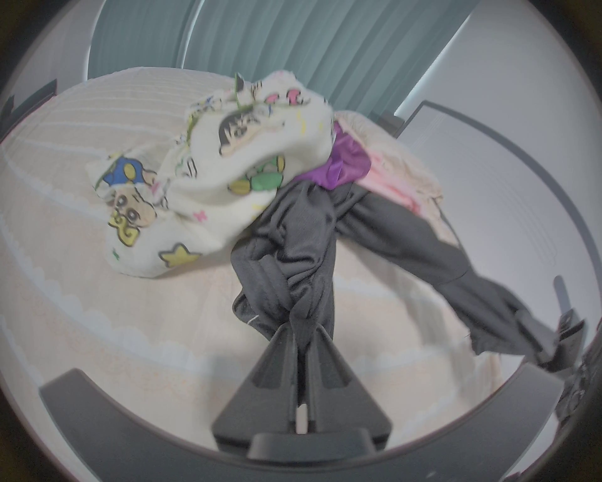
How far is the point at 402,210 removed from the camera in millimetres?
136

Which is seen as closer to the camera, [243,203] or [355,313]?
[243,203]

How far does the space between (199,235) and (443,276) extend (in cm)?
18.9

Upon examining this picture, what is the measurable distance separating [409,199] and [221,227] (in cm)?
23.7

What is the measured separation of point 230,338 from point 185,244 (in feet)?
0.21

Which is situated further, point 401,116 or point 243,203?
point 401,116

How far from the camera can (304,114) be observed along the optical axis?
10.5 centimetres

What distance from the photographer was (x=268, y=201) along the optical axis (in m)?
0.11

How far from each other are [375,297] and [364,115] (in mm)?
1583

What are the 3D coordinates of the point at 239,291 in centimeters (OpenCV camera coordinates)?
(-4.3, 3.6, 10.9)

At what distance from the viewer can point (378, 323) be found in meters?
0.14

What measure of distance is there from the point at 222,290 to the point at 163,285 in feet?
0.14

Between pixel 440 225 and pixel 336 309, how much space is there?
2.059 ft

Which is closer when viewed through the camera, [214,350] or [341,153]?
[214,350]

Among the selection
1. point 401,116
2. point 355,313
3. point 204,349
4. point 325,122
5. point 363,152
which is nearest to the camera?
point 204,349

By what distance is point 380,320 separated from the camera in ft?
0.48

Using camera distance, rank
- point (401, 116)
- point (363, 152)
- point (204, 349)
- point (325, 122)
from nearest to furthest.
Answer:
point (204, 349), point (325, 122), point (363, 152), point (401, 116)

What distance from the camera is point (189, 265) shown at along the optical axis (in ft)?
0.33

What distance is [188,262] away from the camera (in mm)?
102

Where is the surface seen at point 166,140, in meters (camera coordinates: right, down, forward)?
(-0.177, -0.133, 0.156)

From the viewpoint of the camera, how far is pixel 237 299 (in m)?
0.10

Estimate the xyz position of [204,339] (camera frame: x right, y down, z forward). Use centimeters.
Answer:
(-5.9, 6.1, 8.2)

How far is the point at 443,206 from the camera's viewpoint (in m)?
0.53
